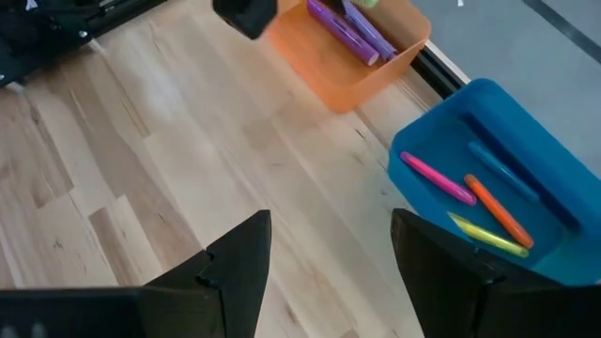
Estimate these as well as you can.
How big is the gap between the gripper tips and the pale yellow-green marker at (x=491, y=238)? (in mm) A rough figure will do. -> roughly 259 mm
If I wanted my jaws lined up with the purple marker at (x=334, y=23), how far would I slide sideways? (in mm) A rough figure will do. -> right: 26 mm
How far past the fingertips, in the pointing direction, is the purple marker at (x=334, y=23)? (in mm) A rough figure will do. -> roughly 324 mm
